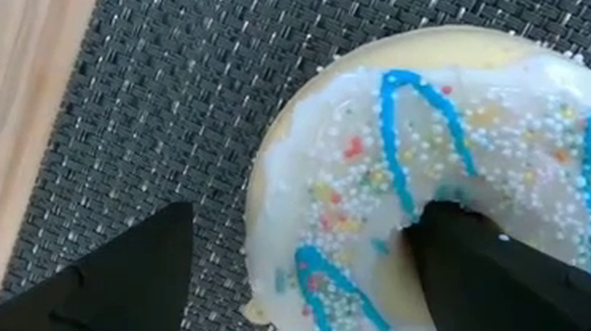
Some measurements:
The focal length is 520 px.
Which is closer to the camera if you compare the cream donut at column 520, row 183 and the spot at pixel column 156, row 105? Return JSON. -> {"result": "cream donut at column 520, row 183"}
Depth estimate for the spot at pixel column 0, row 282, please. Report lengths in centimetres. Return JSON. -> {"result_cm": 13.3}
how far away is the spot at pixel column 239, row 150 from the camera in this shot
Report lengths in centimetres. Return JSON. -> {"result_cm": 12.2}
